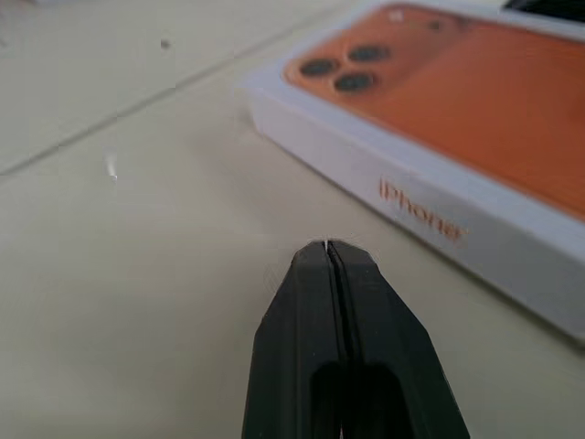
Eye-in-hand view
> How far away from the viewer does pixel (405, 133) sit? Give it in m. Round it.
Roughly 0.11m.
> So how far away from us is pixel (407, 26) in this picture? Give it in m. Round it.
Pixel (407, 26) sits about 0.15m away.
> Can you tell how far pixel (431, 361) is from the camera? Give it in m. Round it.
About 0.06m from the camera.
> Measure the straight-line distance from pixel (539, 243) to pixel (429, 263). Give it in m. Round it.
About 0.03m apart.
> Tell me which of pixel (349, 133) and pixel (515, 217) is more distant from the lens.
The farther one is pixel (349, 133).
